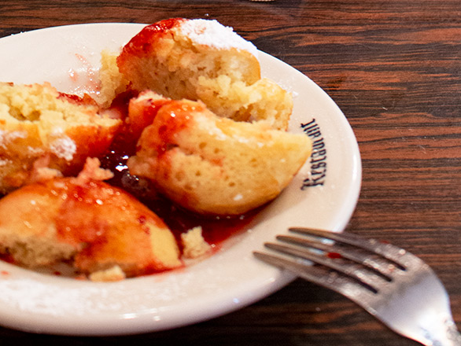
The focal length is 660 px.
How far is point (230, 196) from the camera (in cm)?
22.2
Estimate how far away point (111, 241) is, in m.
0.204
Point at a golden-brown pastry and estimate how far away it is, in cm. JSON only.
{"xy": [80, 228], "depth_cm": 20.6}
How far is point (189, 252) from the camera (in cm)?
22.1
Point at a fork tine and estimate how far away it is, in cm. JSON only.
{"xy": [366, 244], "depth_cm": 19.2}
